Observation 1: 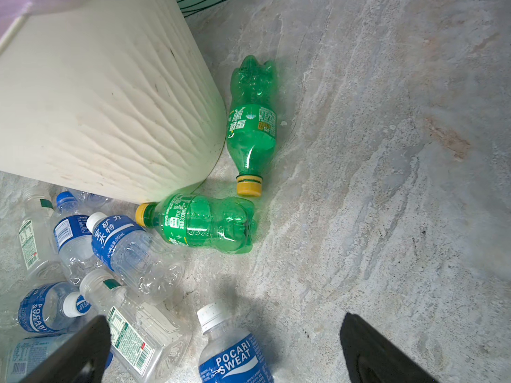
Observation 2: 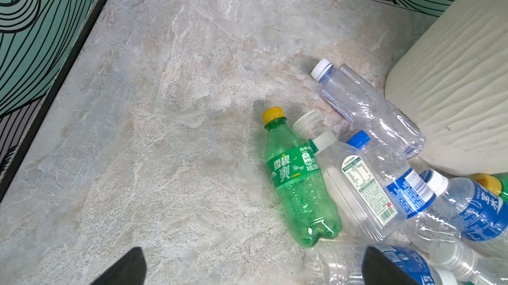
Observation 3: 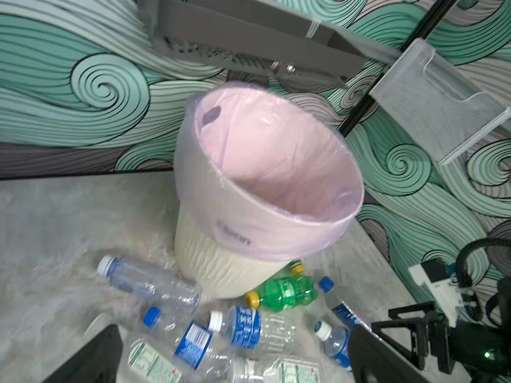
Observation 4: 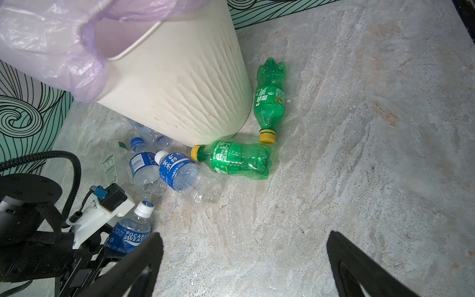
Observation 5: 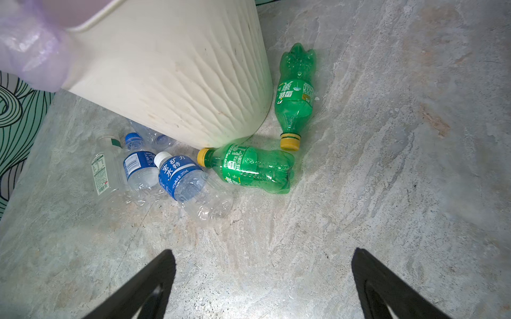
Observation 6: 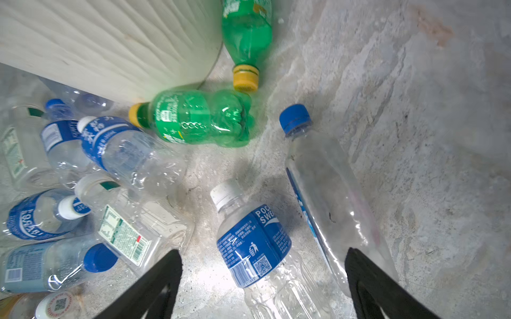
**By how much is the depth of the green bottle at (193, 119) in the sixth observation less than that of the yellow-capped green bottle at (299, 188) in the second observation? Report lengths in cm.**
6.5

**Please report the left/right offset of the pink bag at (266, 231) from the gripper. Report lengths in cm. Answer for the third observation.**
4.0 to the right

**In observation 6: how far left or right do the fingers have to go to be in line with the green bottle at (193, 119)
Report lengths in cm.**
7.1 to the left

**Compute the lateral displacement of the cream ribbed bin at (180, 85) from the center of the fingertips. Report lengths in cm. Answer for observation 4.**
7.6 to the left

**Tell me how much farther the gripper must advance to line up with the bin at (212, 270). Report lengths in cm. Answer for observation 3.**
24.1

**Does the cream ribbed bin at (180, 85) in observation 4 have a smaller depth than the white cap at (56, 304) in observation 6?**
yes

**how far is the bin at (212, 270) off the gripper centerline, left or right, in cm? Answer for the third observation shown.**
3.3 to the left

